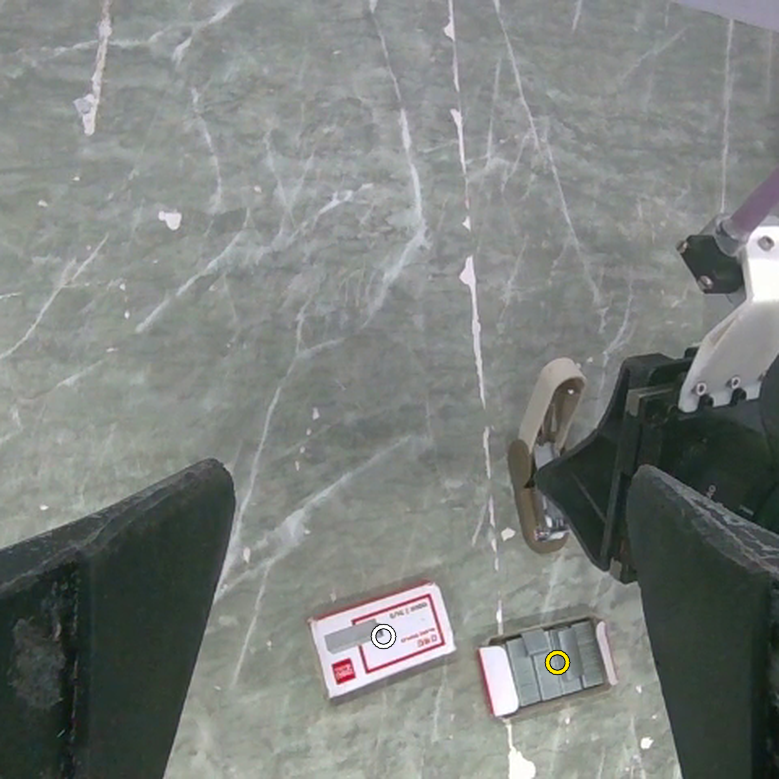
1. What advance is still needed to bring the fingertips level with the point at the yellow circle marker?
4.8 centimetres.
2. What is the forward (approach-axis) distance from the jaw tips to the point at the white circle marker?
4.5 centimetres.
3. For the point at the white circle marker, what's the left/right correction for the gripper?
Left: 3.0 centimetres.
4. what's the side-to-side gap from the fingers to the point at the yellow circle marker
Right: 6.1 centimetres.
